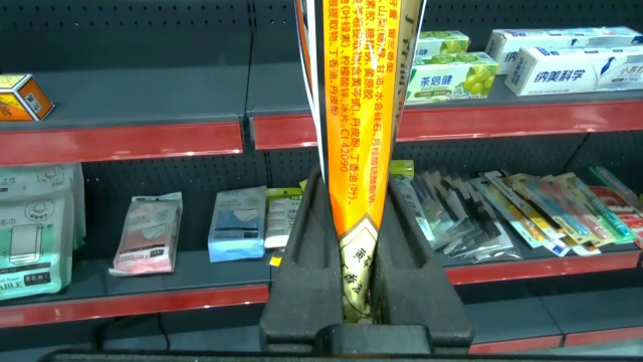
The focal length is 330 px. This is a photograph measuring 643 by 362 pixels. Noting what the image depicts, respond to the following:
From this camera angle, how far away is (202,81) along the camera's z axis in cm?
47.0

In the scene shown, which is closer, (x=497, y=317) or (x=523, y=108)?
(x=523, y=108)

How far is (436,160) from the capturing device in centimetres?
90.2

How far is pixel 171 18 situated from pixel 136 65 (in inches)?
6.13

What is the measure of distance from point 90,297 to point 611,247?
1.16 m

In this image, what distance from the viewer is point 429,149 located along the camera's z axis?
87.9cm

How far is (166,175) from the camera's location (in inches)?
34.10

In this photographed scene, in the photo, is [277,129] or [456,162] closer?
[277,129]

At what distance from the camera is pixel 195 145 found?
412mm

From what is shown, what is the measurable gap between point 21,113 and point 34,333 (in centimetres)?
96.7

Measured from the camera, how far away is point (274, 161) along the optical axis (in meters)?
0.88

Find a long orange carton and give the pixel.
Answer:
(357, 102)

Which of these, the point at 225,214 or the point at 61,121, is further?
the point at 225,214

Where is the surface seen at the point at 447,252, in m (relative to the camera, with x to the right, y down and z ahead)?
(0.297, 0.148, 0.735)

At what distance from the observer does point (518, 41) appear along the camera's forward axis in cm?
46.8

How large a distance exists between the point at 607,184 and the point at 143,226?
122.3 centimetres

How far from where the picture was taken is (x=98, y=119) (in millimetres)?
400

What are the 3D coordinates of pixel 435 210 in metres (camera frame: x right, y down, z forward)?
(0.284, 0.057, 0.773)
